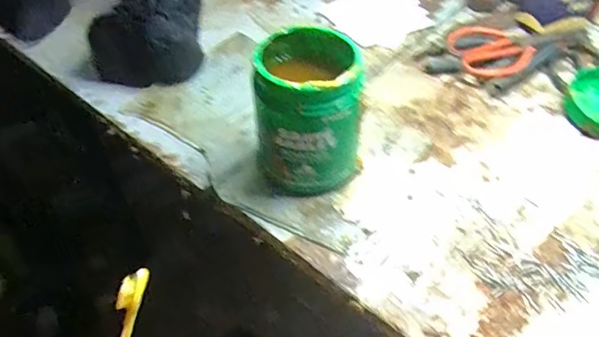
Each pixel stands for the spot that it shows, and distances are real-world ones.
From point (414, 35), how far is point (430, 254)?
1.175 feet

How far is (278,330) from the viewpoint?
42.08 inches

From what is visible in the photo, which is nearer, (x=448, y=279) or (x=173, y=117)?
(x=448, y=279)

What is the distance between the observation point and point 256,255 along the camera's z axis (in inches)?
41.67

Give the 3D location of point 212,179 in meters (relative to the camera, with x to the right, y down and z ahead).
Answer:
(-0.085, 0.011, 0.493)

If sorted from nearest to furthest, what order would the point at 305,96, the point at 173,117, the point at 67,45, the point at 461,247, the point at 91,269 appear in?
1. the point at 305,96
2. the point at 461,247
3. the point at 173,117
4. the point at 67,45
5. the point at 91,269

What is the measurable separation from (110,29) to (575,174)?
0.551 meters

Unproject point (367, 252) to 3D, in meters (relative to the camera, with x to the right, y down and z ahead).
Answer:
(0.060, 0.073, 0.431)

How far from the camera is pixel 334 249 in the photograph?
1.414ft

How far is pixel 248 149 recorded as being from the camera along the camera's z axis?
20.33 inches

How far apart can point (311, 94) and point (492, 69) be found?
0.976 feet

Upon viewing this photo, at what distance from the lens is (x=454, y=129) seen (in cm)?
53.4

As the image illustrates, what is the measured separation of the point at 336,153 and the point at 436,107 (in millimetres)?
187

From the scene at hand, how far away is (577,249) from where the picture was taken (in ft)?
1.398

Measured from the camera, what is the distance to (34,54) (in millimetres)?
646

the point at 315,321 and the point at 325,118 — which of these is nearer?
the point at 325,118

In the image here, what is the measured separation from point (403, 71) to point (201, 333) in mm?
749

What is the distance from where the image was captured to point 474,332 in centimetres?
37.7

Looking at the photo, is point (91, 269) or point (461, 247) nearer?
point (461, 247)

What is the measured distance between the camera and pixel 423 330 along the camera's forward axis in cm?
37.8

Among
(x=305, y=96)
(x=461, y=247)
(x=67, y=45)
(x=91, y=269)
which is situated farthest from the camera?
(x=91, y=269)

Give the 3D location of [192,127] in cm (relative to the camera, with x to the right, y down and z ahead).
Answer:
(-11.7, -4.5, 55.1)

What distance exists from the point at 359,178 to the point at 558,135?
233mm
